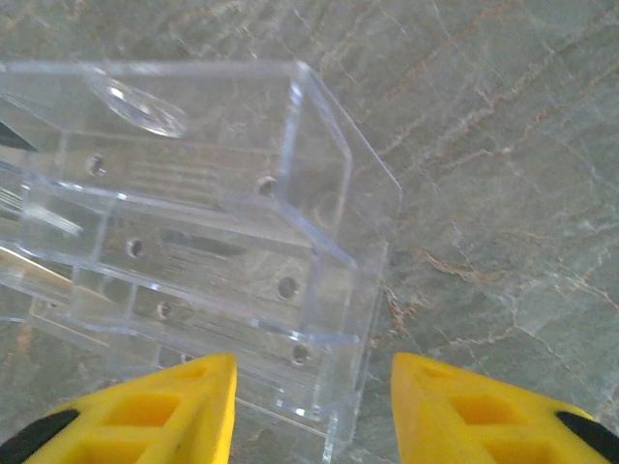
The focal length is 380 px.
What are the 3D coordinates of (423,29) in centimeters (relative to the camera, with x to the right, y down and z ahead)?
(4.5, -8.1, 15.2)

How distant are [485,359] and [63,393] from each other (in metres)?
0.214

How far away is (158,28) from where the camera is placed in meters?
0.208

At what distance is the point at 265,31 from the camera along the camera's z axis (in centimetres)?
18.1

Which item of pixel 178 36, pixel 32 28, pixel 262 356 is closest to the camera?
pixel 262 356

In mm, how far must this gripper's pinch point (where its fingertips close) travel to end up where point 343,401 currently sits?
62

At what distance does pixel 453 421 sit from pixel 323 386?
95 millimetres

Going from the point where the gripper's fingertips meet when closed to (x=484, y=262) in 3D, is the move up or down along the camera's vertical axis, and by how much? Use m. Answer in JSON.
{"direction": "up", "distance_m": 0.023}

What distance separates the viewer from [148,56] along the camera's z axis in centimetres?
20.9

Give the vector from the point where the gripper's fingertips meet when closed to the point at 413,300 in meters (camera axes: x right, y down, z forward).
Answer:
(0.037, -0.008, 0.049)

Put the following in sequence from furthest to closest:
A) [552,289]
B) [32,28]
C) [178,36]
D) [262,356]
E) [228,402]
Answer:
1. [32,28]
2. [178,36]
3. [262,356]
4. [552,289]
5. [228,402]

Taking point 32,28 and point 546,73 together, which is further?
point 32,28

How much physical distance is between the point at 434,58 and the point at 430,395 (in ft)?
0.425

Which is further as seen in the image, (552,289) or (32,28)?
(32,28)

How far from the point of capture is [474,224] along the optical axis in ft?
0.450

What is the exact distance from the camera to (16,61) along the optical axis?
25.2cm

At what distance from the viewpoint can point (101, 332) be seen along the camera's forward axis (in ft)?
0.649

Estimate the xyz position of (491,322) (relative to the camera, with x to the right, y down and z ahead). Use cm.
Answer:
(6.3, 3.3, 13.2)

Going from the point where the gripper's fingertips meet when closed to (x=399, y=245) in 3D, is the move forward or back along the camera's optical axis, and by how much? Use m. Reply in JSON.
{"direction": "forward", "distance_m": 0.053}

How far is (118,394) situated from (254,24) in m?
0.174

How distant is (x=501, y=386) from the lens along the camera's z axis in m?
0.072

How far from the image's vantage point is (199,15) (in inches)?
7.77

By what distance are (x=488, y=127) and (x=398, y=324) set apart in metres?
0.081

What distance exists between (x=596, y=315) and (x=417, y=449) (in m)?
0.087

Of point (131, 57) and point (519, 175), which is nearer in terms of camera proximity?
point (519, 175)

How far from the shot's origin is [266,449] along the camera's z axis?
15.8cm

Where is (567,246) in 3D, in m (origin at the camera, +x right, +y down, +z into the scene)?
(0.085, 0.006, 0.126)
